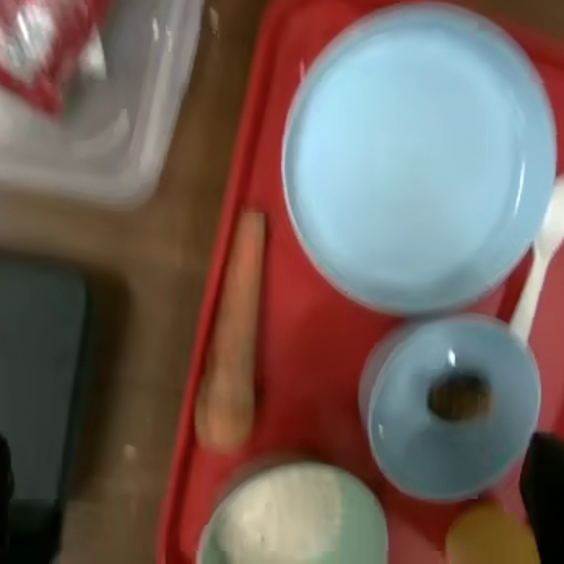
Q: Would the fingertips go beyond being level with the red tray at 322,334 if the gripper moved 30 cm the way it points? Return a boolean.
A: true
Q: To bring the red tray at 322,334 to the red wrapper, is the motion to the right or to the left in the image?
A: left
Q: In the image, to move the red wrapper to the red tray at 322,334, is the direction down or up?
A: down
